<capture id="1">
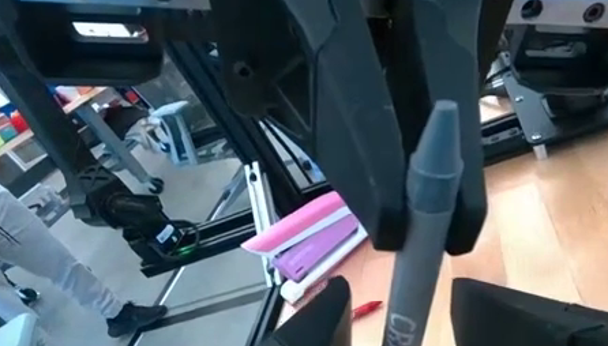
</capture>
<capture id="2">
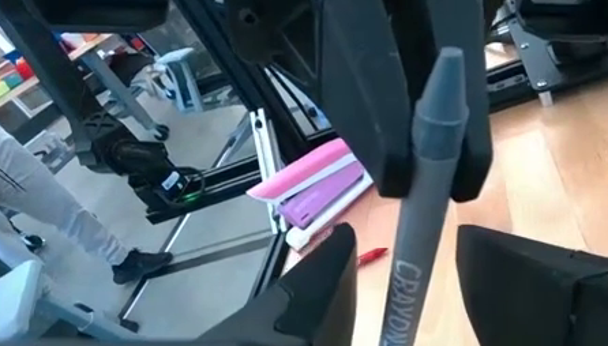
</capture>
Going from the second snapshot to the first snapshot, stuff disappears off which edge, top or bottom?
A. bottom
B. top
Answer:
A.
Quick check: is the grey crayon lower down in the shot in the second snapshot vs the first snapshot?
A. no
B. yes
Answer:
A.
